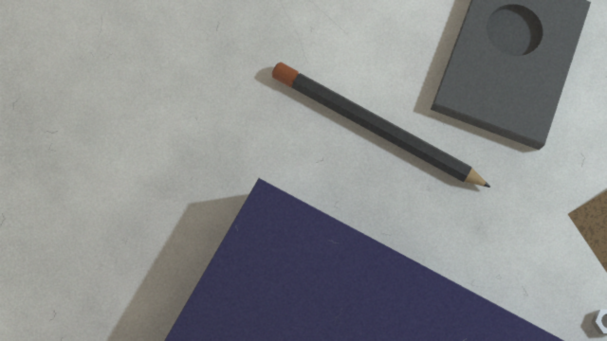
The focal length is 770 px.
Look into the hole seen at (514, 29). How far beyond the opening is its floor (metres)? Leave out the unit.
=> 0.005
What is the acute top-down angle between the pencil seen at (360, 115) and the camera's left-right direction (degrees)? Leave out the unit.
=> 30
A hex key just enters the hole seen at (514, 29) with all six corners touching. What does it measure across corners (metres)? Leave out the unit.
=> 0.025
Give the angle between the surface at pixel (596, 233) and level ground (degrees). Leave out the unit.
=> 8
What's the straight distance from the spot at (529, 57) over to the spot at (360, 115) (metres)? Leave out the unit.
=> 0.080
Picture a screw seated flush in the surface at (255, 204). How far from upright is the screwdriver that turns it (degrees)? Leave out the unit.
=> 0
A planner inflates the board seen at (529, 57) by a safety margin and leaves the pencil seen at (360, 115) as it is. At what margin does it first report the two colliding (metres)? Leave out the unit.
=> 0.016
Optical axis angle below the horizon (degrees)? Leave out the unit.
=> 75
